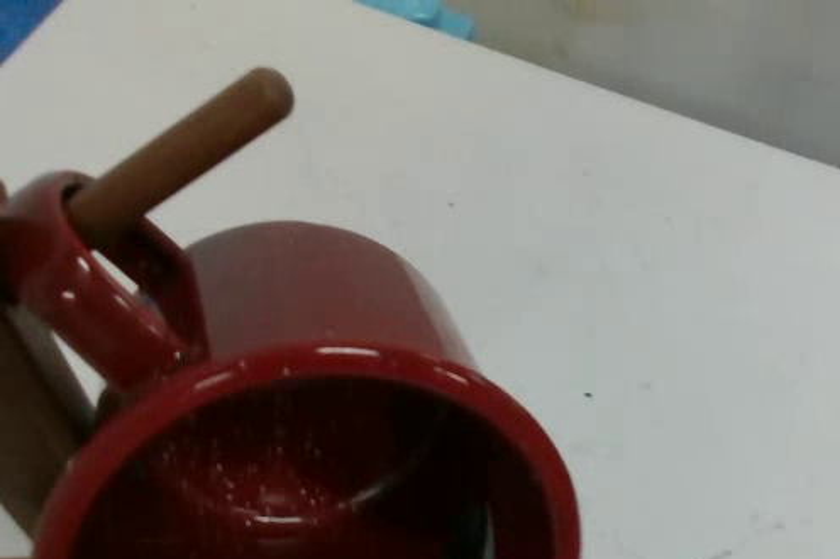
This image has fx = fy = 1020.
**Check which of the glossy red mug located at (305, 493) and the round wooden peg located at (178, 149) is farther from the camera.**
The glossy red mug is more distant.

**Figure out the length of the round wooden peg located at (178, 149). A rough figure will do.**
Probably 5 centimeters.

